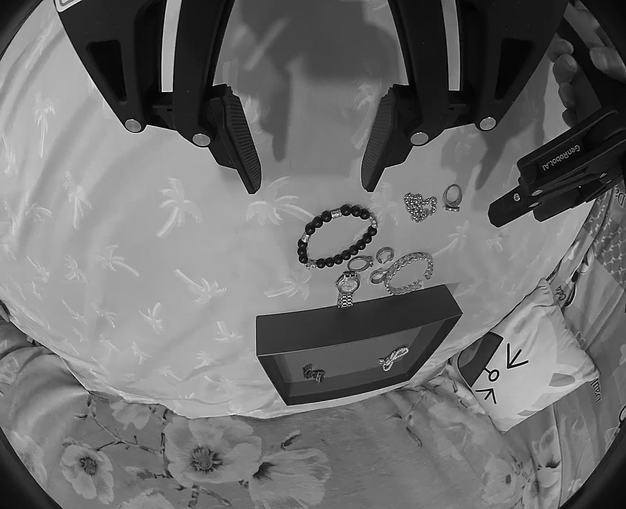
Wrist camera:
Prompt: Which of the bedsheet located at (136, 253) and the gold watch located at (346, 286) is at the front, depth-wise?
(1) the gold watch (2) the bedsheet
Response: 2

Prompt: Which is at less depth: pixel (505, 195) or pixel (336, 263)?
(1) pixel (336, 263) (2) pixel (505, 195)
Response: 2

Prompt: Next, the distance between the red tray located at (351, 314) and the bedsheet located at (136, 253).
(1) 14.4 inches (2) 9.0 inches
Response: 2

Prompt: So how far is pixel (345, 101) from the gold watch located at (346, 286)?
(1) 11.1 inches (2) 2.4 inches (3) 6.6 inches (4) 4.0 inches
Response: 3

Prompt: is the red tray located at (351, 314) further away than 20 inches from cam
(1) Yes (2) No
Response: 2

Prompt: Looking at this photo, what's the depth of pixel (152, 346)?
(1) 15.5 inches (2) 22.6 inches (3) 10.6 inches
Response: 3

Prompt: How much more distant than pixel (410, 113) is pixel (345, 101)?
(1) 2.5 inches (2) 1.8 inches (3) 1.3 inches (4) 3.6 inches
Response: 1

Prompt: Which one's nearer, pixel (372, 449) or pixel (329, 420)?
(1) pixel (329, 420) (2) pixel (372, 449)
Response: 2

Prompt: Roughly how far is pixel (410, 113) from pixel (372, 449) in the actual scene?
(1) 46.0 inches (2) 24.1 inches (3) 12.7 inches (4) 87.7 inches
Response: 2

